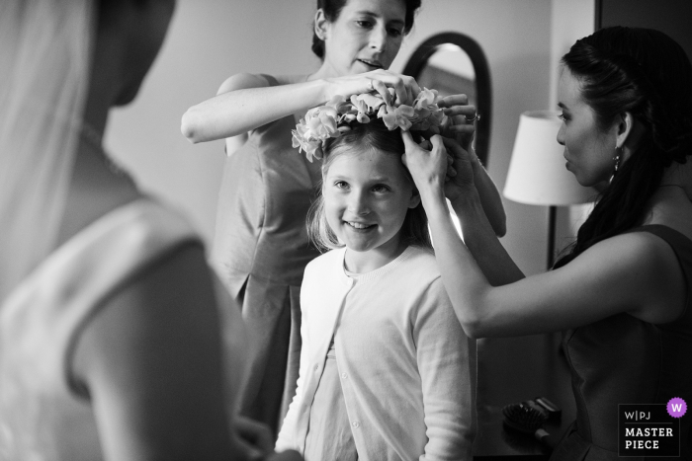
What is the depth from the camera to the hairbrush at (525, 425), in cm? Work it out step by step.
Edge pixels: (502, 418), (549, 434)
Physical size across the line of sight: about 11.1 cm
Size in pixels = sqrt((549 - 502)^2 + (434 - 418)^2) = 50 px
Focal length: about 650 px
Distance = focal length * physical size / size in pixels = 650 * 11.1 / 50 = 144.3 cm
